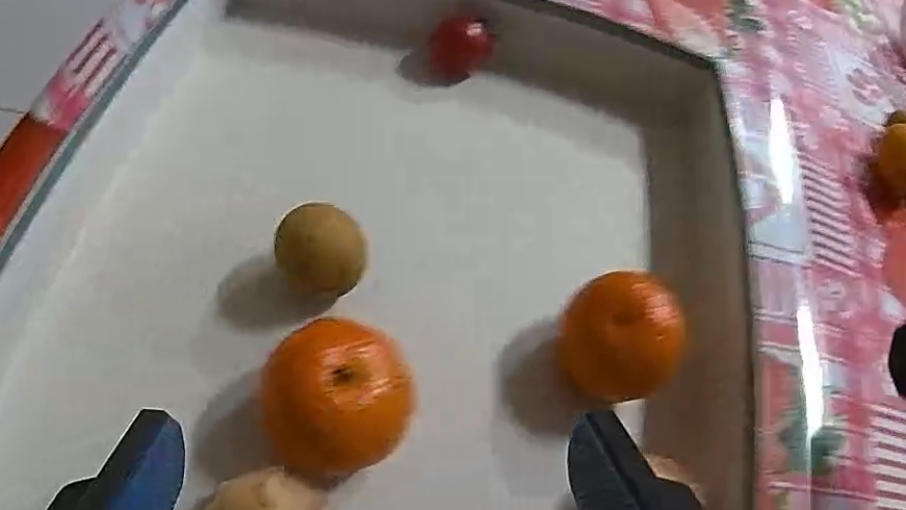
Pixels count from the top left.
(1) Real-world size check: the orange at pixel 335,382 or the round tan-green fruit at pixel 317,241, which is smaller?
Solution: the round tan-green fruit
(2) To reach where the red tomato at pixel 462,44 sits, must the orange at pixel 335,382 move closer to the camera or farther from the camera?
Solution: farther
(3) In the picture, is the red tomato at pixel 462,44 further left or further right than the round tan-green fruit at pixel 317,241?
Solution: right
